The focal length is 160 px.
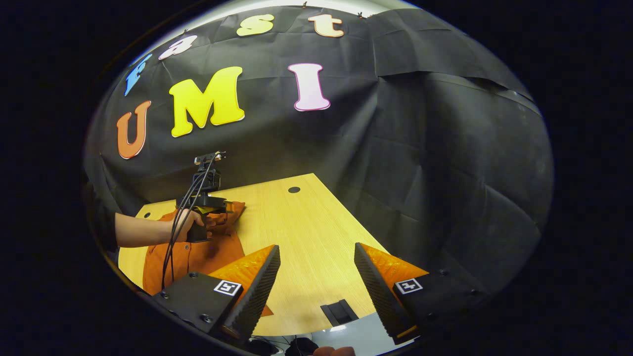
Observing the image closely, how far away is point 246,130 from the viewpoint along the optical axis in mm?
614

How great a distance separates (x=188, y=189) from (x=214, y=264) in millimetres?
548

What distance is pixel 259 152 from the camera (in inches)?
27.43

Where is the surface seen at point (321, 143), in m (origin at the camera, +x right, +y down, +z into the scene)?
(0.025, -0.221, 0.790)

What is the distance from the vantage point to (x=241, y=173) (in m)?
0.73

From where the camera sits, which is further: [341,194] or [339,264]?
[341,194]

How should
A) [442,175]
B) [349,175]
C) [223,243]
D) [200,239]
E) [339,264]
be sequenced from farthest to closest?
1. [349,175]
2. [442,175]
3. [223,243]
4. [339,264]
5. [200,239]

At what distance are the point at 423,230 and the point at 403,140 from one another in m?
0.51

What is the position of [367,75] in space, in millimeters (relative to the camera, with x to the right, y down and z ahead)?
(274, -657, 653)

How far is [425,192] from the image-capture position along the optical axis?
608mm

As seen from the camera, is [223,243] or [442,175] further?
[442,175]

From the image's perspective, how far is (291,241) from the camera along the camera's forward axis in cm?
43.7

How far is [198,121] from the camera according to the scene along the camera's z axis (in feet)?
1.67

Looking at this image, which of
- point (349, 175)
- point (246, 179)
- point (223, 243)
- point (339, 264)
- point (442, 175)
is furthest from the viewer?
point (349, 175)

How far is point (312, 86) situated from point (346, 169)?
1.773 feet

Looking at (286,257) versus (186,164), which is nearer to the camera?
(286,257)

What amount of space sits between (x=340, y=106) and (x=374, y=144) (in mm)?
299

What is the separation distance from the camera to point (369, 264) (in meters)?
0.10

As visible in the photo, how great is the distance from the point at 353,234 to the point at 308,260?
0.532 ft

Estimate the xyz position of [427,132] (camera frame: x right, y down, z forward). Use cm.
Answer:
(47.2, -23.9, 53.6)

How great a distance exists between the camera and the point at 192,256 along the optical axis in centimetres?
32.3

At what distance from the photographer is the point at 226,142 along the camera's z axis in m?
0.60

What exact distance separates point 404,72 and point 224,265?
1092mm
